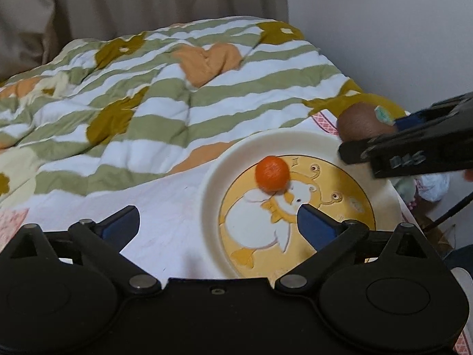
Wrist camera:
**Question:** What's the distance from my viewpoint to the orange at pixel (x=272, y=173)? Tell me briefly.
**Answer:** Somewhere near 24.7 centimeters.

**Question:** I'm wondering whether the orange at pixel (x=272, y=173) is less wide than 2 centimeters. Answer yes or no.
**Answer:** No.

